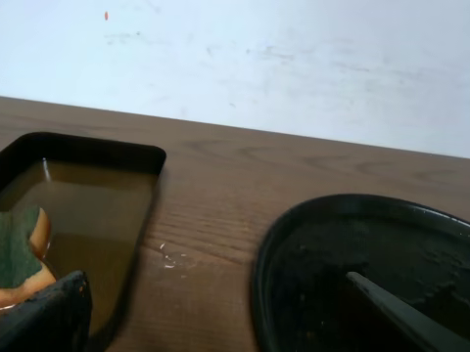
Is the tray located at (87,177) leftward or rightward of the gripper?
Left for the tray located at (87,177).
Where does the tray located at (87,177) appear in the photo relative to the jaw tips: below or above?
The tray located at (87,177) appears above the jaw tips in the photo.
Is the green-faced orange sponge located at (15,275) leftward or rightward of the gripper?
Left for the green-faced orange sponge located at (15,275).
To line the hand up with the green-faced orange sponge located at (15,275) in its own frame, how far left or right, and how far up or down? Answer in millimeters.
Shift 155mm left and 105mm down.
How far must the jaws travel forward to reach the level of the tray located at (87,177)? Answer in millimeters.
It's 296mm.
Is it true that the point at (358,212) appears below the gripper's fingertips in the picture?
No.
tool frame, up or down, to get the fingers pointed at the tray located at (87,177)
Move the gripper down.
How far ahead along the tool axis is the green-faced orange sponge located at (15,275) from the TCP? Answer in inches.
Approx. 4.6in.
